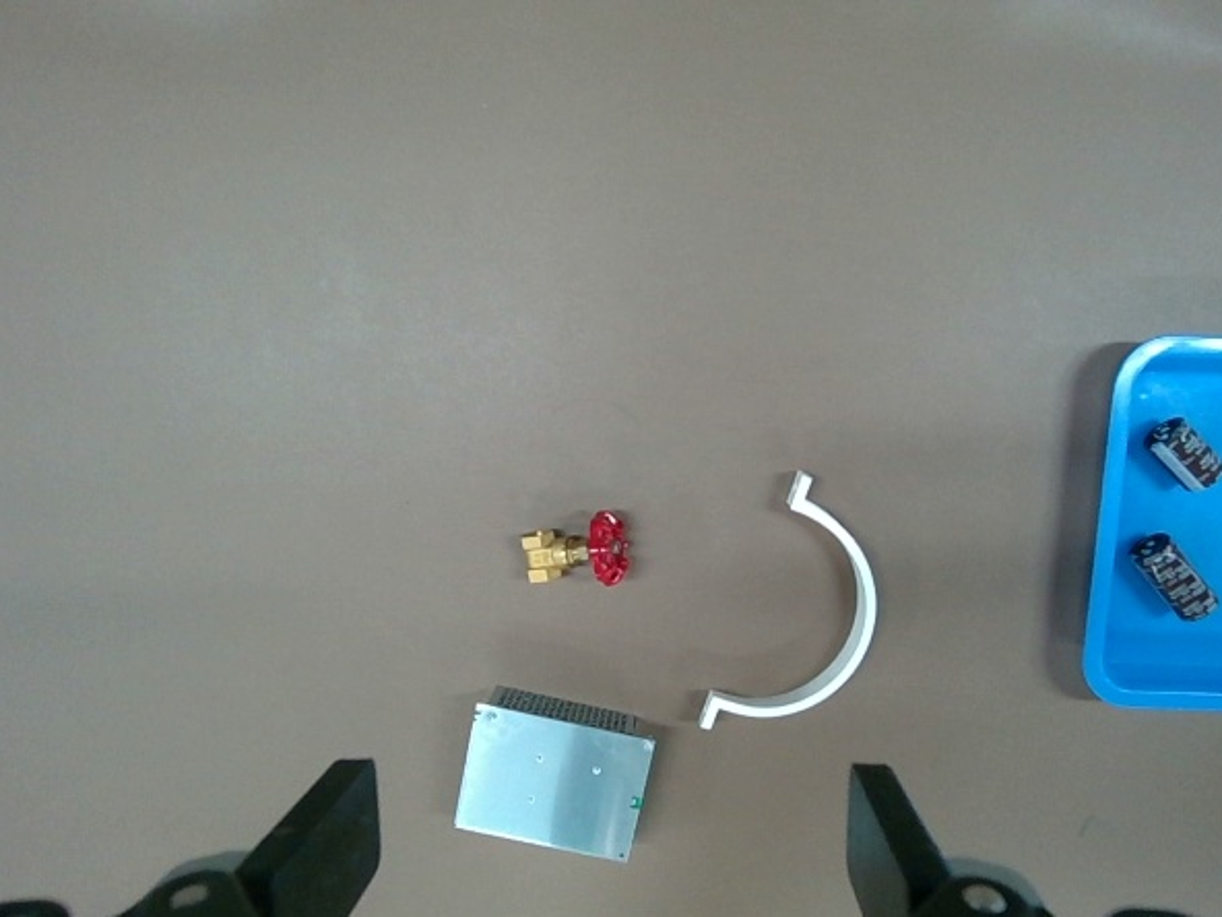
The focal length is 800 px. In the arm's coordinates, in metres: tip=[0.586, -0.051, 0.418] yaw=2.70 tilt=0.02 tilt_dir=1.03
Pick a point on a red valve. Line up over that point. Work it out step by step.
Red valve: at (607, 548)
Going straight down, the gripper lands at: (650, 528)
Gap right in the image ≈ -0.029 m
Gap up in the image ≈ -0.007 m
Image right, in the arm's axes = (cos(yaw), sin(yaw)) = (cos(2.70), sin(2.70)) = (-0.904, 0.427)
Image up, in the arm's axes = (-sin(yaw), cos(yaw)) = (-0.427, -0.904)
Move = gap right · image right + gap up · image up = -0.029 · (-0.904, 0.427) + (-0.007) · (-0.427, -0.904) = (0.029, -0.006) m
Goal = tip + move = (0.586, -0.051) + (0.029, -0.006) = (0.615, -0.057) m
Length of the move = √(0.029² + (-0.006)²) = 0.030 m
Lined up before the move (within 0.02 m)? 0.030 ≥ 0.02, so no
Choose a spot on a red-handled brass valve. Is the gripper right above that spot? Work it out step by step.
Red-handled brass valve: at (554, 556)
Going straight down, the gripper lands at: (650, 528)
Gap right in the image ≈ -0.068 m
Gap up in the image ≈ -0.015 m
Image right, in the arm's axes = (cos(yaw), sin(yaw)) = (cos(2.70), sin(2.70)) = (-0.904, 0.427)
Image up, in the arm's axes = (-sin(yaw), cos(yaw)) = (-0.427, -0.904)
Move = gap right · image right + gap up · image up = -0.068 · (-0.904, 0.427) + (-0.015) · (-0.427, -0.904) = (0.068, -0.015) m
Goal = tip + move = (0.586, -0.051) + (0.068, -0.015) = (0.654, -0.066) m
Length of the move = √(0.068² + (-0.015)²) = 0.070 m
Lined up (within 0.02 m)? 0.070 ≥ 0.02, so no
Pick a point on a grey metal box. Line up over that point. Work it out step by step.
Grey metal box: at (558, 769)
Going straight down, the gripper lands at: (650, 528)
Gap right in the image ≈ -0.069 m
Gap up in the image ≈ -0.167 m
Image right, in the arm's axes = (cos(yaw), sin(yaw)) = (cos(2.70), sin(2.70)) = (-0.904, 0.427)
Image up, in the arm's axes = (-sin(yaw), cos(yaw)) = (-0.427, -0.904)
Move = gap right · image right + gap up · image up = -0.069 · (-0.904, 0.427) + (-0.167) · (-0.427, -0.904) = (0.134, 0.122) m
Goal = tip + move = (0.586, -0.051) + (0.134, 0.122) = (0.720, 0.071) m
Length of the move = √(0.134² + 0.122²) = 0.181 m
Lined up before the move (within 0.02 m)? 0.181 ≥ 0.02, so no
